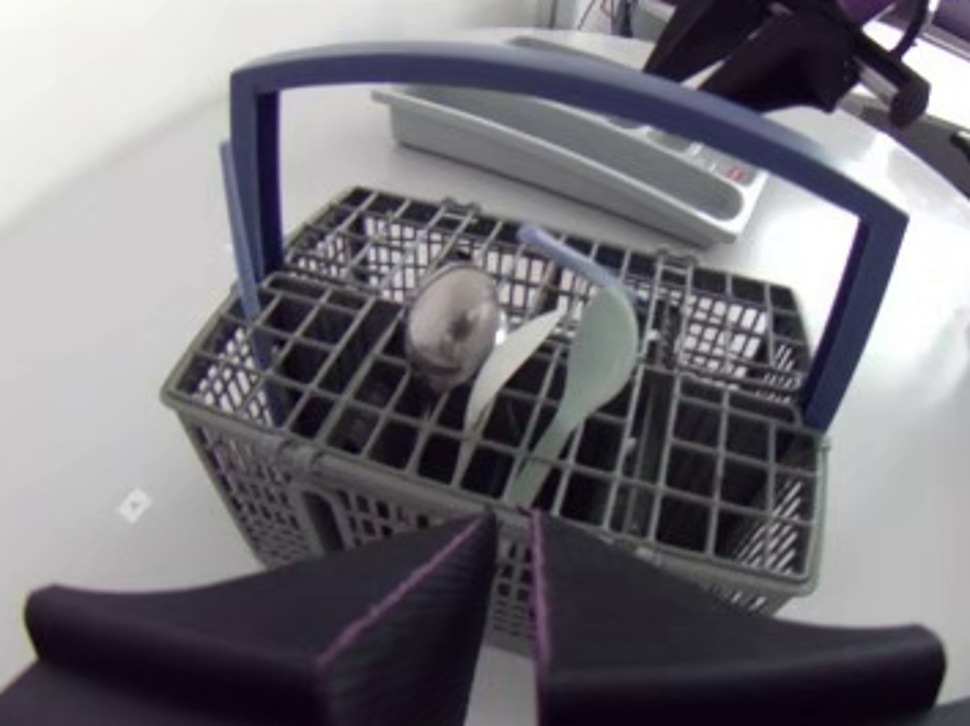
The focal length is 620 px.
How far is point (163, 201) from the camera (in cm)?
46.5
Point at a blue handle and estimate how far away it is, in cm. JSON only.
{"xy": [582, 102], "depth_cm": 15.3}
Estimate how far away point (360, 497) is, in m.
0.185
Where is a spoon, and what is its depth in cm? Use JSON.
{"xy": [450, 327], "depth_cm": 19.6}
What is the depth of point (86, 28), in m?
0.418
